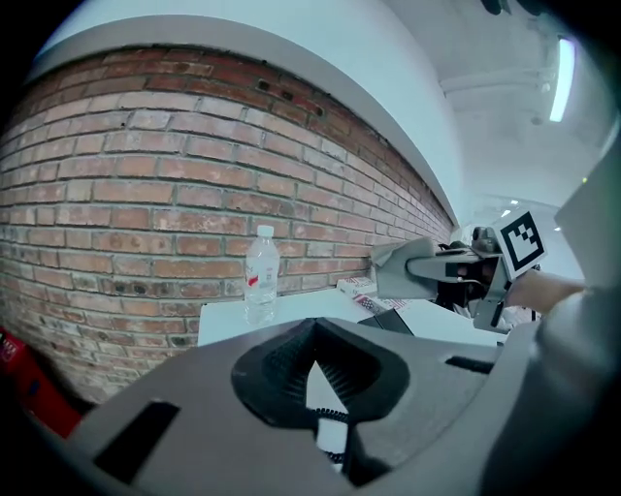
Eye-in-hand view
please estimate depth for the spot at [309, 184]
Roughly 433 mm from the viewpoint.
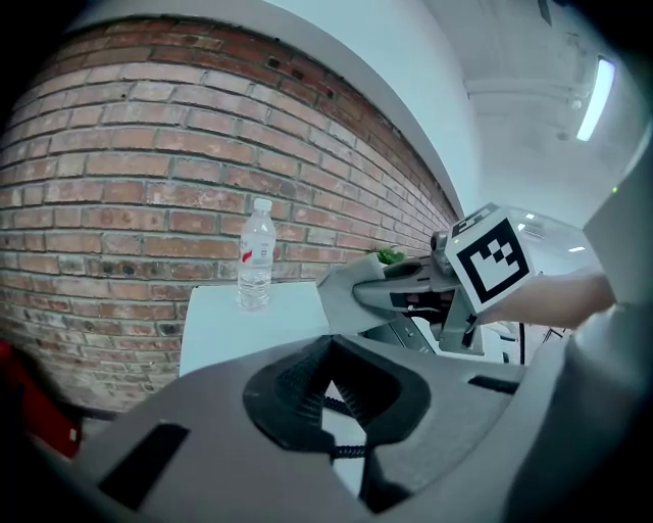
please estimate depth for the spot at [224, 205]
Roughly 313 mm from the viewpoint.
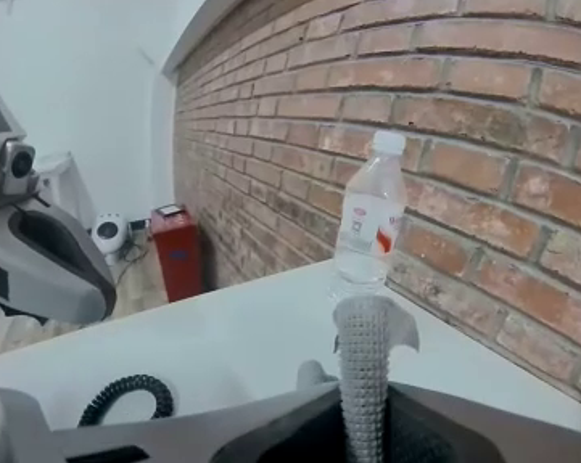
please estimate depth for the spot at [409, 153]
Roughly 318 mm from the viewpoint.
